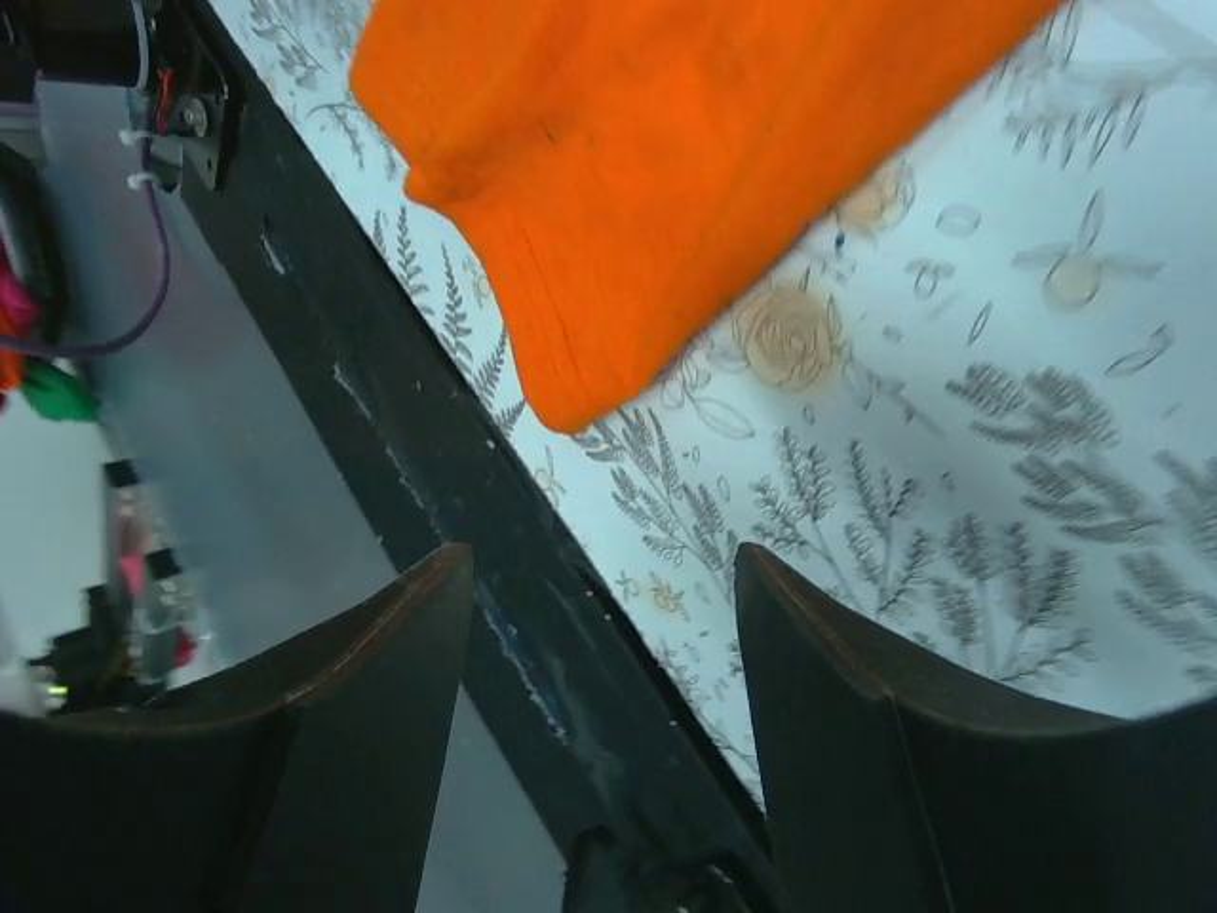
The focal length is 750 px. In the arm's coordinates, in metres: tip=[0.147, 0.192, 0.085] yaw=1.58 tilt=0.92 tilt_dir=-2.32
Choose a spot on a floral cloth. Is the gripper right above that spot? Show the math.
Floral cloth: at (953, 409)
Spot straight below the gripper: (792, 480)
Error right in the image ≈ 0.039 m
Error up in the image ≈ 0.026 m
Image right, in the arm's axes = (cos(yaw), sin(yaw)) = (cos(1.58), sin(1.58)) = (-0.009, 1.000)
Image up, in the arm's axes = (-sin(yaw), cos(yaw)) = (-1.000, -0.009)
Move = error right × image right + error up × image up = 0.039 × (-0.009, 1.000) + 0.026 × (-1.000, -0.009) = (-0.026, 0.039) m
Target = tip + move = (0.147, 0.192) + (-0.026, 0.039) = (0.121, 0.231) m
Distance to move = √((-0.026)² + 0.039²) = 0.047 m
Lined up (within 0.02 m)? 0.047 ≥ 0.02, so no
